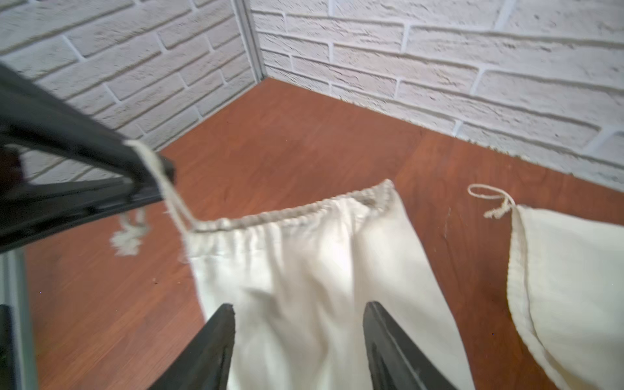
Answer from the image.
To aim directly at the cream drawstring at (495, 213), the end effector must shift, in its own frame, down.
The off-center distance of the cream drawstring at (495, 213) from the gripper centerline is 11.3 inches to the right.
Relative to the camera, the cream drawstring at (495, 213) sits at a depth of 12.9 inches.
